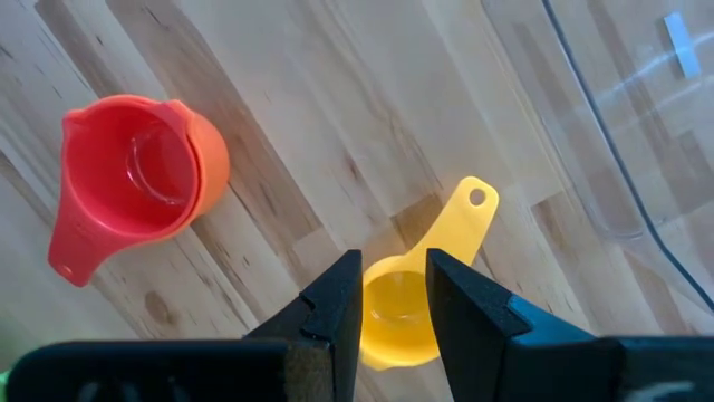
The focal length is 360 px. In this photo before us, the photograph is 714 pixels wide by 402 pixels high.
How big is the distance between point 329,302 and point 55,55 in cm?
29.9

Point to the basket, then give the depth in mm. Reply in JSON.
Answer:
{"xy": [636, 133], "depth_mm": 241}

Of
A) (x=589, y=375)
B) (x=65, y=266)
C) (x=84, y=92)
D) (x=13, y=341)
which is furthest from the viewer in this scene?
(x=13, y=341)

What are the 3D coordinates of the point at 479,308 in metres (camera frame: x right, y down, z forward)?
(0.022, 0.020, 0.069)

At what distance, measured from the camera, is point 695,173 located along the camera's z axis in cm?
24.5

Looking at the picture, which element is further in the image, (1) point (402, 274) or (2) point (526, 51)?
(1) point (402, 274)

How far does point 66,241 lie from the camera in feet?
0.727

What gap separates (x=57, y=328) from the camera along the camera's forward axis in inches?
11.66

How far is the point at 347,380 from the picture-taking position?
7.4 centimetres

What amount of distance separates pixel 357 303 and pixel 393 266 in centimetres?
15.3

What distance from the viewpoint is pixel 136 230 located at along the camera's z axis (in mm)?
219

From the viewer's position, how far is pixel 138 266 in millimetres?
281

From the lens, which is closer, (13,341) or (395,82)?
(395,82)

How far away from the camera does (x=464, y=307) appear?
75 millimetres

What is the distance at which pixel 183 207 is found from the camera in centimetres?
25.7

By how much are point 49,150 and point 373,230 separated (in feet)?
0.807

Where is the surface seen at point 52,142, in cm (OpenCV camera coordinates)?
(-22.8, -4.4, 26.2)

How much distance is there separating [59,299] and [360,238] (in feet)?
0.826
